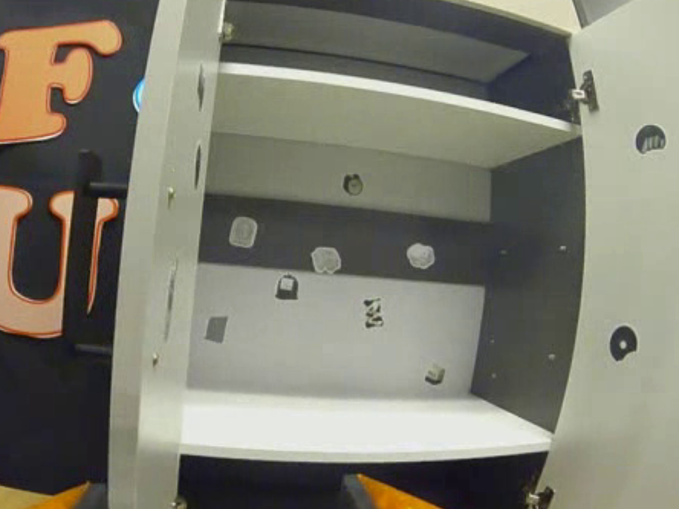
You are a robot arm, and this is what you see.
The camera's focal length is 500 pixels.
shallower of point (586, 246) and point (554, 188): point (586, 246)
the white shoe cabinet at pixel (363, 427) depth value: 556 mm
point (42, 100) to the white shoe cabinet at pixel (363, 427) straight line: 859 mm
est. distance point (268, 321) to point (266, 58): 495 mm
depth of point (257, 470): 716 mm
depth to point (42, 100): 772 mm
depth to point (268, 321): 735 mm
